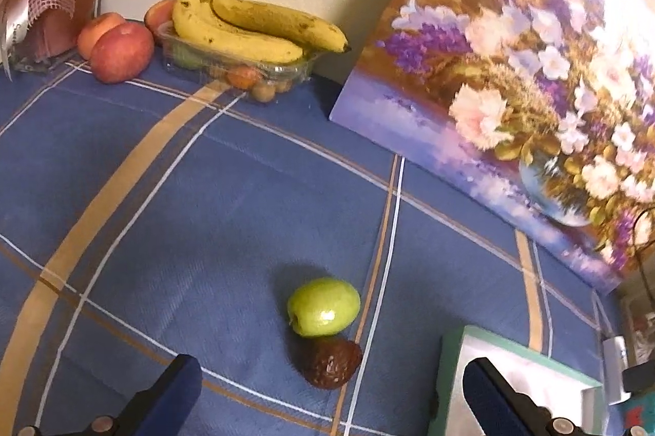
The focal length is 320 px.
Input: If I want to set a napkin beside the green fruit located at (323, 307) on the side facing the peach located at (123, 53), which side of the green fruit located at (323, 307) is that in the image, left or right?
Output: left
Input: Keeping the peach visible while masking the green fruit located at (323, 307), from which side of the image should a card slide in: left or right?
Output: right
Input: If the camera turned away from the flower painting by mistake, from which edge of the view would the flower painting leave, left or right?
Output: right
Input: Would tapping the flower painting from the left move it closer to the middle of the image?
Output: no
